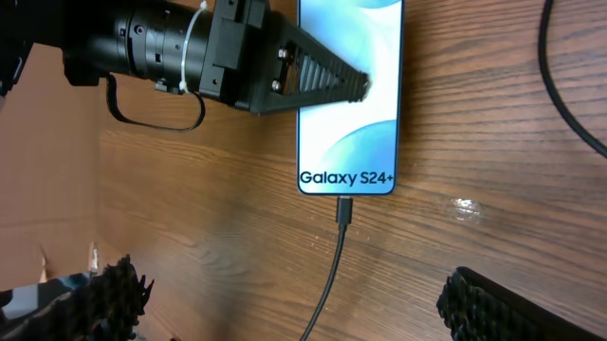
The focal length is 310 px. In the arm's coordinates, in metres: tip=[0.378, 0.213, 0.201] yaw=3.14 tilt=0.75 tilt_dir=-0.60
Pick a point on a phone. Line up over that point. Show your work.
Phone: at (346, 131)
Going straight down, the gripper lands at: (453, 204)
Error right in the picture ≈ -0.054 m
Error up in the picture ≈ 0.059 m
Picture right, in the arm's axes = (cos(yaw), sin(yaw)) = (cos(3.14), sin(3.14)) = (-1.000, 0.002)
Picture up, in the arm's axes = (-sin(yaw), cos(yaw)) = (-0.002, -1.000)
Move = error right × picture right + error up × picture up = -0.054 × (-1.000, 0.002) + 0.059 × (-0.002, -1.000) = (0.054, -0.059) m
Goal = tip + move = (0.378, 0.213) + (0.054, -0.059) = (0.432, 0.154) m
Distance to move = √(0.054² + (-0.059)²) = 0.080 m
Lined up before the move (within 0.02 m)? 0.080 ≥ 0.02, so no
